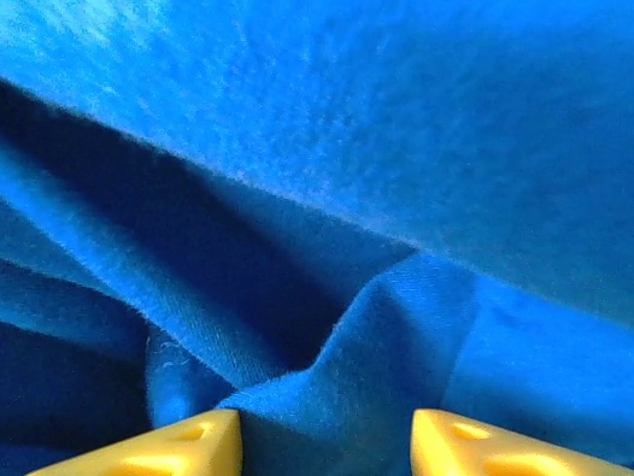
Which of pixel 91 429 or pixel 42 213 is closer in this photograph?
pixel 42 213

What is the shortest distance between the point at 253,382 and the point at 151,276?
0.095 feet

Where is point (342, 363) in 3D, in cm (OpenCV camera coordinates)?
(0.5, 2.3, 8.6)

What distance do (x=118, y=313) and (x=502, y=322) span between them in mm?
76

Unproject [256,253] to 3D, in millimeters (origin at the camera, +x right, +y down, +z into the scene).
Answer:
(-12, 3, 92)

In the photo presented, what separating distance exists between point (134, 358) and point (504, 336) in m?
0.077

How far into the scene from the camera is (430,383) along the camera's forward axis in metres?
0.097

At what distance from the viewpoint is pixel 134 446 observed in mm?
74

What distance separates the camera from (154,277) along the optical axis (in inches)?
3.03

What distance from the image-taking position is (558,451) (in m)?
0.070

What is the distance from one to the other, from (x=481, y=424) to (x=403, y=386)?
18 mm

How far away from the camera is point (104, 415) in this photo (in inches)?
3.85

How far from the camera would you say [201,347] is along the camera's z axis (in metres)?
0.084

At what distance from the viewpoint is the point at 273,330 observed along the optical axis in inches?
3.71

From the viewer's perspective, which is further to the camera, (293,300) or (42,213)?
(293,300)

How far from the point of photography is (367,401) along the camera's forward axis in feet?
0.288

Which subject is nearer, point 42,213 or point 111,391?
point 42,213

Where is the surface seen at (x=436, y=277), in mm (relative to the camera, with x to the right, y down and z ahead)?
(24, 8, 94)

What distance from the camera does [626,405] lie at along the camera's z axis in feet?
0.262

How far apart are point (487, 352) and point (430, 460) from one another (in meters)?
0.025
